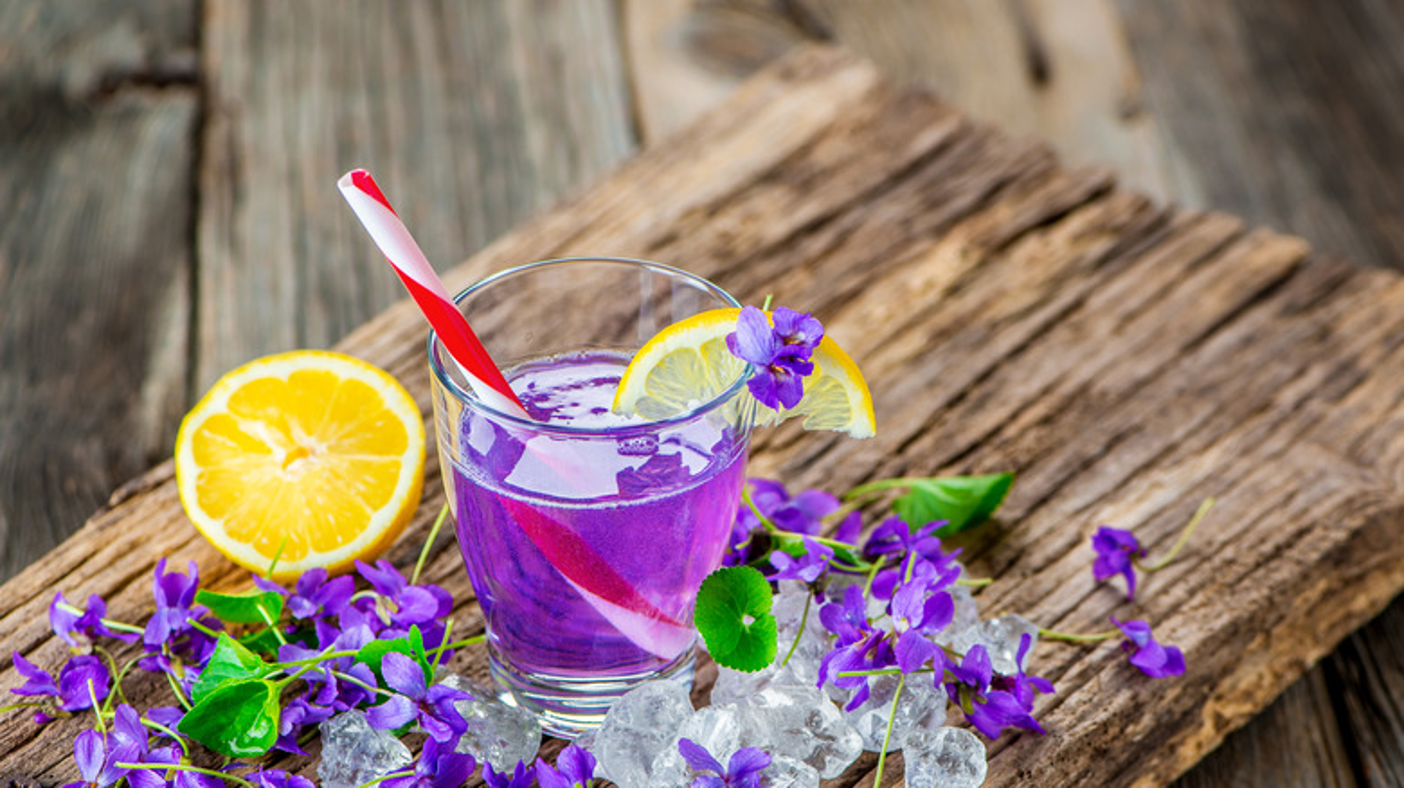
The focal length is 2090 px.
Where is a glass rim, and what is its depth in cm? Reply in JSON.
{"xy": [571, 429], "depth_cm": 47.5}
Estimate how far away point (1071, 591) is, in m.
0.59
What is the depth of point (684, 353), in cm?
49.6
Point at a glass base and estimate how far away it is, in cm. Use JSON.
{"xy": [578, 691], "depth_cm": 53.7}
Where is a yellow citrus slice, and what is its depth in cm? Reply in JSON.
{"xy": [715, 369], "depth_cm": 50.4}
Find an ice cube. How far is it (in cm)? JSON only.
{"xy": [803, 729], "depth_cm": 52.2}
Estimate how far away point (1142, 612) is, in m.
0.58
